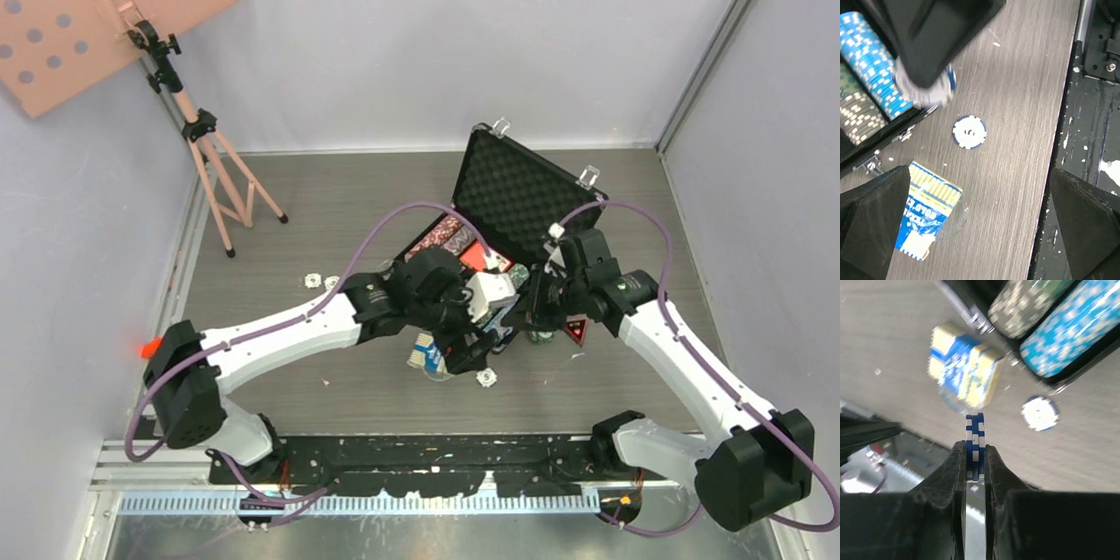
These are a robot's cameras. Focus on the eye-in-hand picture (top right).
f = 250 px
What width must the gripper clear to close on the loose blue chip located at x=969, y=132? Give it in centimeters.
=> 4.0 centimeters
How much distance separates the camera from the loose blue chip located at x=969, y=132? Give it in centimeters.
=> 30.1 centimeters
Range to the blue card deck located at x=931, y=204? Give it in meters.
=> 0.273 meters
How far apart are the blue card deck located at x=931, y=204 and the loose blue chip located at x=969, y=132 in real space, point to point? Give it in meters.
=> 0.093 meters
